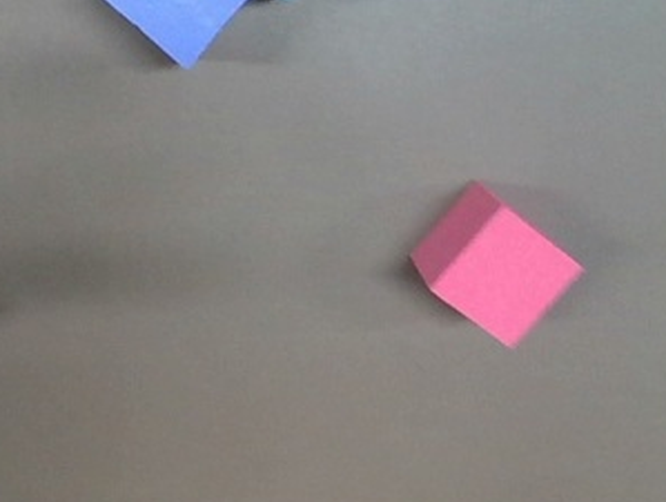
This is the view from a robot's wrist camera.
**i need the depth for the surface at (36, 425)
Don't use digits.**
fifty-four centimetres

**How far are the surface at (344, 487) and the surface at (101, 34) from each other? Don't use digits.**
thirty-three centimetres

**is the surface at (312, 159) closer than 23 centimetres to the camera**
no

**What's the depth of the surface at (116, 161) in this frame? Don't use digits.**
fifty centimetres

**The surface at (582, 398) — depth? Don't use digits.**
fifty-eight centimetres

